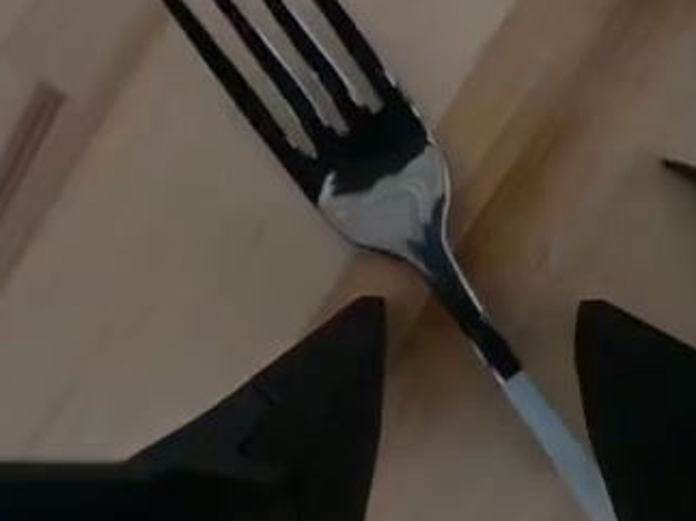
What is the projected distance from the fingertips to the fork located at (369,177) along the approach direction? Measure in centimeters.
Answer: 0.7 centimeters
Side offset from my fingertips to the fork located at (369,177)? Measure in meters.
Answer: 0.019 meters left
